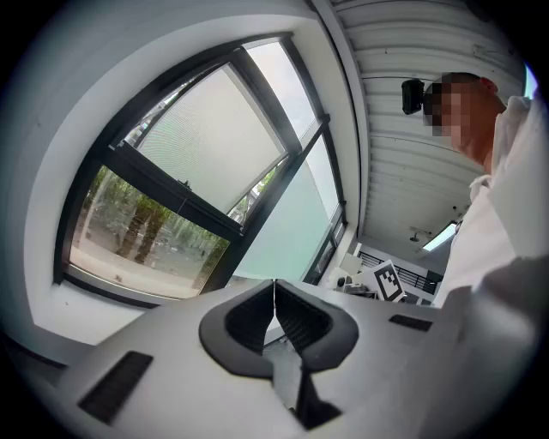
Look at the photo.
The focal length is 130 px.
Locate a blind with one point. [210, 142]
